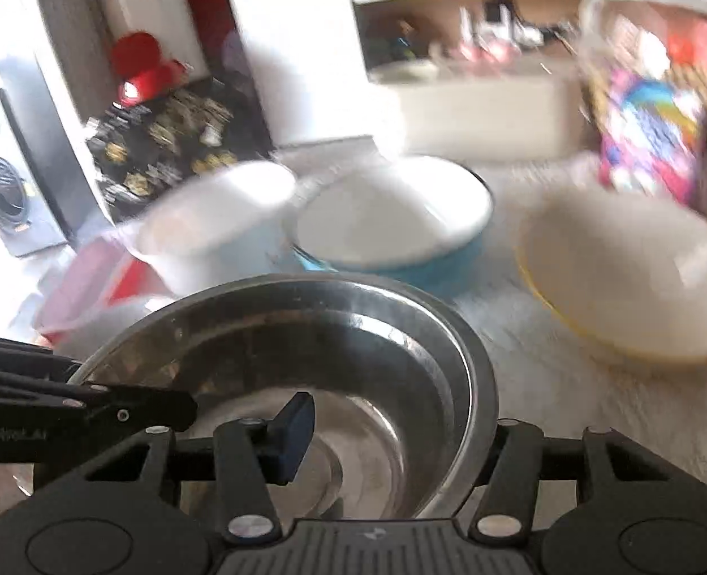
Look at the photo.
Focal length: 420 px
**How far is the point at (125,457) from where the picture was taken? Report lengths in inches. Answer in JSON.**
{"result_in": 2.9}

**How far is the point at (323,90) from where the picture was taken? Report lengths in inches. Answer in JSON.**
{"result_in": 61.7}

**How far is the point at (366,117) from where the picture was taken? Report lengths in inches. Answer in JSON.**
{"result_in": 64.0}

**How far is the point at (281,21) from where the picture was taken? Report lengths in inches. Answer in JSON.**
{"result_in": 54.2}

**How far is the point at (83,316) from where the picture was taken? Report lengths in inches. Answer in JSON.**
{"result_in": 15.3}

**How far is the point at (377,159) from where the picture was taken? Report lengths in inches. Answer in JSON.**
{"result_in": 20.0}

